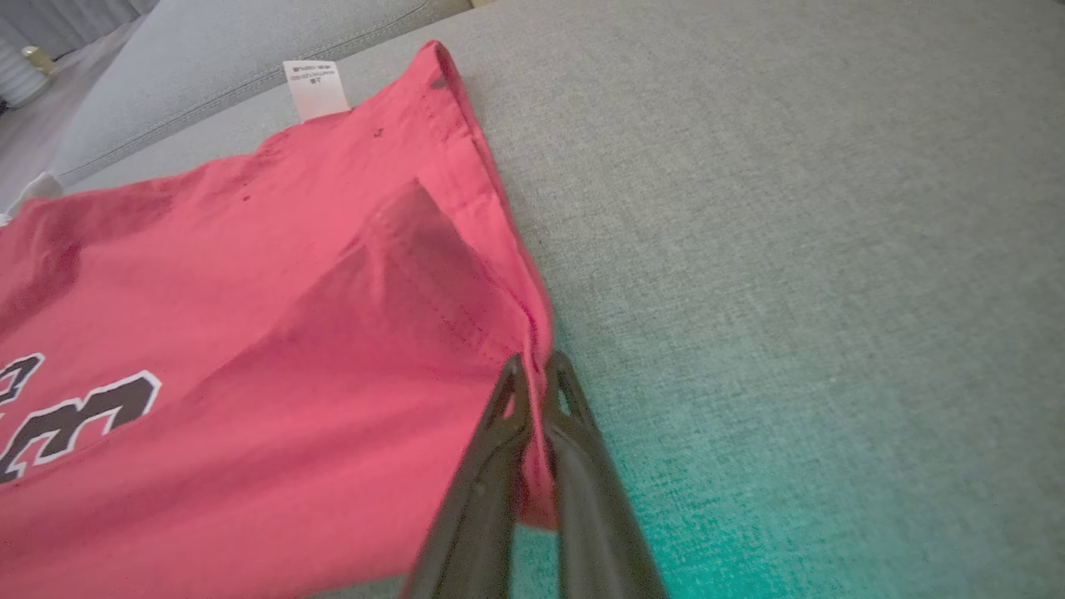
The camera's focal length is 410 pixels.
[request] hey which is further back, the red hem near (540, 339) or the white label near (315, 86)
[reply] the white label
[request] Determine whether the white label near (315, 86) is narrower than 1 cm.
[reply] no
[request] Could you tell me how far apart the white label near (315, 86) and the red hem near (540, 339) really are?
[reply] about 204 mm
